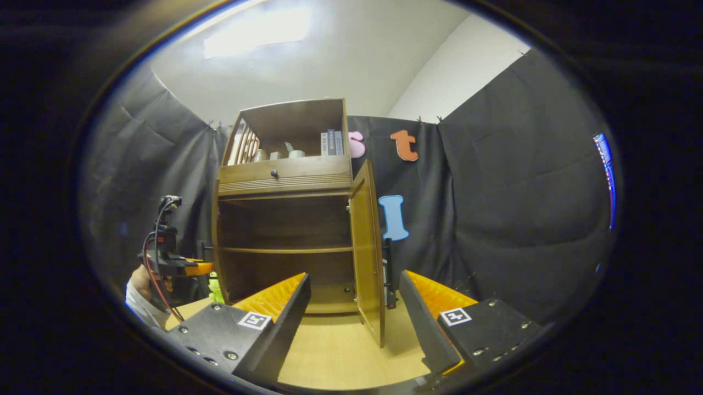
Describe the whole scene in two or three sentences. A brown wooden cabinet with an open door stands on a pale surface, surrounded by dark fabric hung like curtains. Two black and orange gripper fingers reach in from the bottom, and another device with wires is held up at the left. Colourful letter shapes hang on the fabric to the right of the cabinet, and a bright light shines from the ceiling.
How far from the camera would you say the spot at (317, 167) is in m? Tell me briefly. Around 0.595 meters.
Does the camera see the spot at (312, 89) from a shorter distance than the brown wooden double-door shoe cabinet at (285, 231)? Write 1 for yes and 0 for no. 0
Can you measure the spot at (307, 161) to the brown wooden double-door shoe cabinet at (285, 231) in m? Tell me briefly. Estimated: 0.413 meters.
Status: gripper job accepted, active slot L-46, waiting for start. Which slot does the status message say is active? L-46
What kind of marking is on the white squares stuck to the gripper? Black marker-tag patterns
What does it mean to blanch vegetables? Boil them briefly, then cool them quickly in ice water
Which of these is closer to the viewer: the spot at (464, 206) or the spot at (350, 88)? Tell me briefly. Closer: the spot at (464, 206)
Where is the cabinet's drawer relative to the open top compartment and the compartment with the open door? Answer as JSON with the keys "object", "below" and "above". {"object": "drawer", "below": "open top compartment", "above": "compartment with the open door"}
